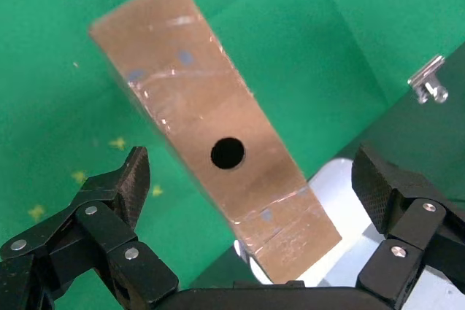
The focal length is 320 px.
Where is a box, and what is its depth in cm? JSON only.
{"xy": [211, 136], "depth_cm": 16.2}
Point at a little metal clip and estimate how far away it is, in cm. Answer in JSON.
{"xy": [428, 83], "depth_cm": 50.9}
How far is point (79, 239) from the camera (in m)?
0.100
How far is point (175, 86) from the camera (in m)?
0.154
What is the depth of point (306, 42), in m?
0.434
